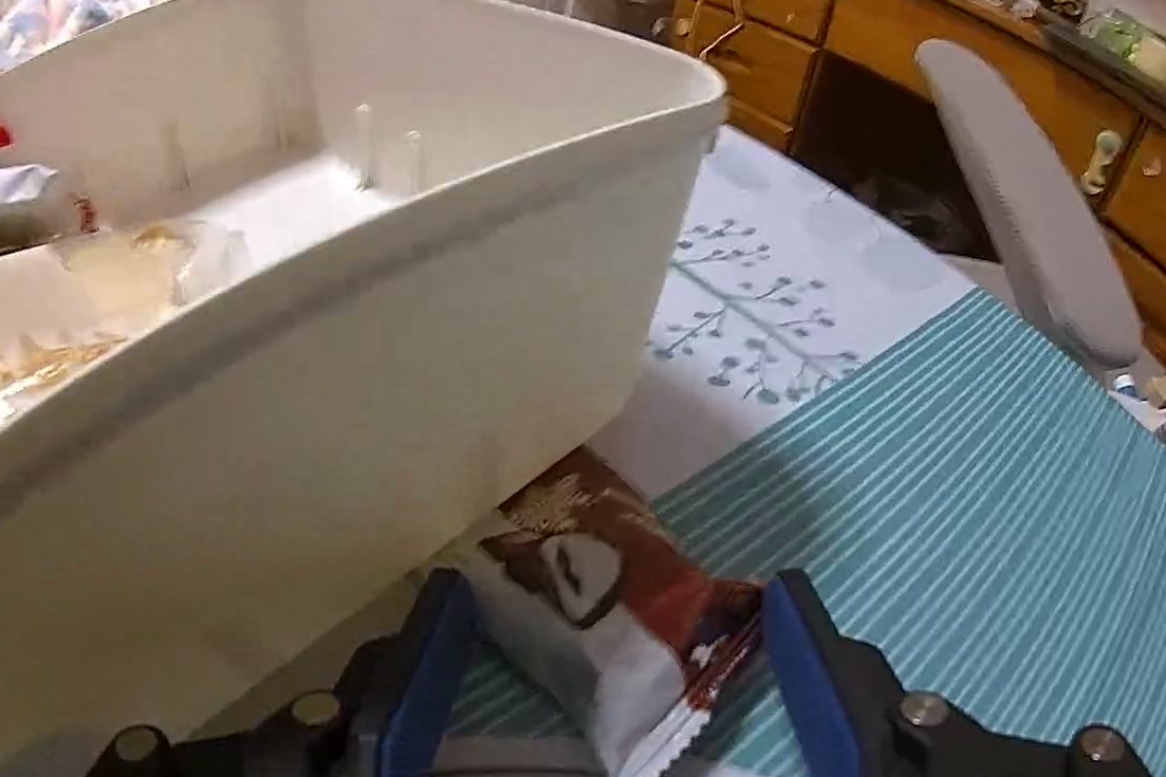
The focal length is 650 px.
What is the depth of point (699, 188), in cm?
25.8
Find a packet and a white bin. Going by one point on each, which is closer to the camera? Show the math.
Packet: pixel (594, 603), depth: about 11.5 cm
White bin: pixel (148, 541), depth: about 6.5 cm
Comparison: 6.5 < 11.5
Closer to the camera: white bin
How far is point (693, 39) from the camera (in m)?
1.021
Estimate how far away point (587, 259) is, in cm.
10.6
